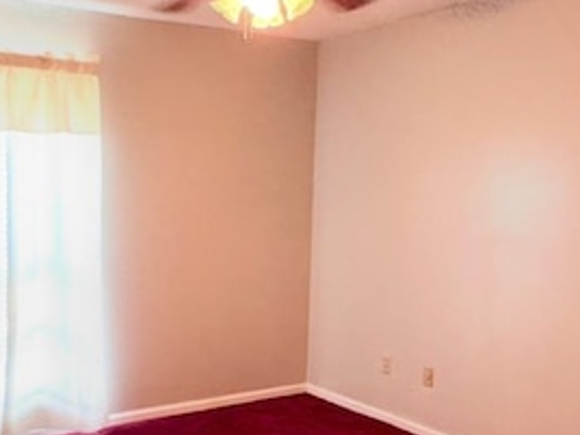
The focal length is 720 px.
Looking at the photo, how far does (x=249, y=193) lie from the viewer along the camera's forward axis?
4521 millimetres

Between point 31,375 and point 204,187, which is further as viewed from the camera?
point 204,187

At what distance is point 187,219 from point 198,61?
0.93 metres

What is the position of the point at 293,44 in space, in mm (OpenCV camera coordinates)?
(-2, -1077, 4672)

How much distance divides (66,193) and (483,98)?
7.09 ft

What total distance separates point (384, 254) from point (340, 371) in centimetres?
84

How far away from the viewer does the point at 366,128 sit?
4.45m

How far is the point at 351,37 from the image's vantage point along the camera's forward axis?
4.56m

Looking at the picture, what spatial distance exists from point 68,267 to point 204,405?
51.4 inches

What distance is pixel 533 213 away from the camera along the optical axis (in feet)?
11.8

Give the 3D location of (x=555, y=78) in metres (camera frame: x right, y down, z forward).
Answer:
(1.16, -0.61, 3.51)

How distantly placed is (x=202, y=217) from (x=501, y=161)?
1.66 meters

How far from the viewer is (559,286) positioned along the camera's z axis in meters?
3.51

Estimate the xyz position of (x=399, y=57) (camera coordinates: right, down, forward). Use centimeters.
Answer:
(58, -88, 424)

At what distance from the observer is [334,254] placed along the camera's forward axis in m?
4.68

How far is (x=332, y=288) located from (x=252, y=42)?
5.33 feet

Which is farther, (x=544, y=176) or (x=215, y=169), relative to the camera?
(x=215, y=169)

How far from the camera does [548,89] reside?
354 centimetres

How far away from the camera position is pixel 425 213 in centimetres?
410

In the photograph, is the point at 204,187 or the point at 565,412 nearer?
the point at 565,412

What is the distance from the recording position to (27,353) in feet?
11.8
